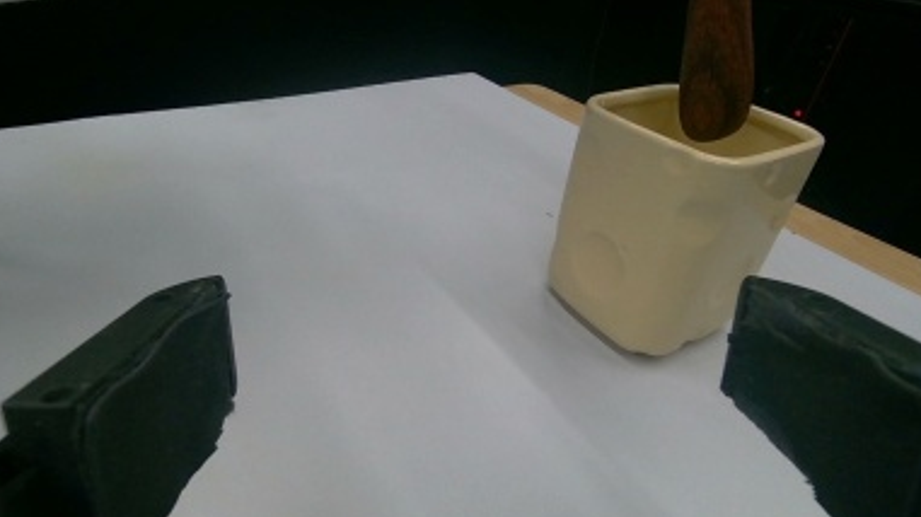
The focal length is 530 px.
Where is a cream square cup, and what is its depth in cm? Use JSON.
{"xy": [678, 204], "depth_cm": 20.9}
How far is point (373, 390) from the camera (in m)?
0.236
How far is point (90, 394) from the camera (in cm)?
5.8
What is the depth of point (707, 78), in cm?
23.0
